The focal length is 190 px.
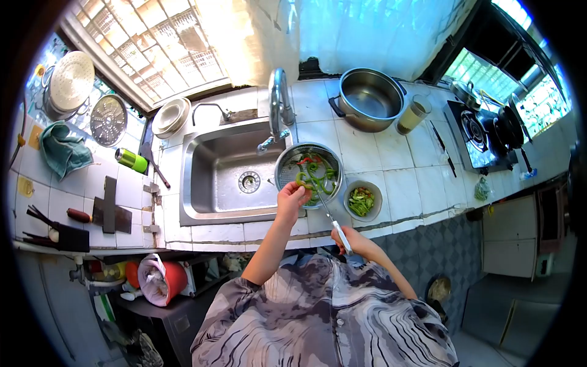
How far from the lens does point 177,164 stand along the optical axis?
0.697m

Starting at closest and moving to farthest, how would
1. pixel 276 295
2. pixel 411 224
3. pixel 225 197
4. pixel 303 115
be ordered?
pixel 276 295 → pixel 411 224 → pixel 303 115 → pixel 225 197

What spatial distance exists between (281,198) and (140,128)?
143.5 cm

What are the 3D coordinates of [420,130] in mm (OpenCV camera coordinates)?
(550, -257, 676)

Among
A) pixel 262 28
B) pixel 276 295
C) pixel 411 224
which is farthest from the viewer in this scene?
pixel 411 224

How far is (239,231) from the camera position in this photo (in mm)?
638

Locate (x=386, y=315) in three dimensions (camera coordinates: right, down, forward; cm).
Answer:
(15.5, 21.9, 24.4)

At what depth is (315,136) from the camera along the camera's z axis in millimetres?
690

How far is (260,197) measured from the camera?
0.890 metres

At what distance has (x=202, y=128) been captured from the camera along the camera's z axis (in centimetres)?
72.7

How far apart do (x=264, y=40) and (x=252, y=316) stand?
69.5 cm

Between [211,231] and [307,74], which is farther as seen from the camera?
[307,74]

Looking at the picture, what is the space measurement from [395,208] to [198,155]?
2.760ft

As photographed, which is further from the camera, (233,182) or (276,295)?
(233,182)

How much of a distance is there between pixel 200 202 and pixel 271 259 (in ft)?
1.635

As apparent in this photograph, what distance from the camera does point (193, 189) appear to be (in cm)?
70.5

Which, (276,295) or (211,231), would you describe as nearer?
(276,295)

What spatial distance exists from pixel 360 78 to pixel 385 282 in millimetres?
786

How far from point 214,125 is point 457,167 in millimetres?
1131

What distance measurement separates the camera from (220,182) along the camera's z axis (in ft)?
2.969

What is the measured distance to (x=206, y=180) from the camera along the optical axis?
2.712 ft

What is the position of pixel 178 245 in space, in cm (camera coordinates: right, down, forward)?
(-47.3, 22.8, 62.5)

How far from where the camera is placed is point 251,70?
587 millimetres
